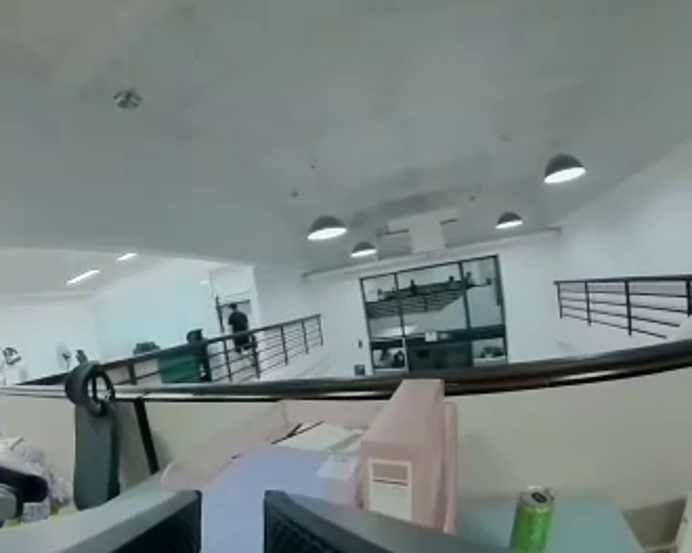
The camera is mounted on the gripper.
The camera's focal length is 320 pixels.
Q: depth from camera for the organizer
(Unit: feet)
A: ~0.9 ft
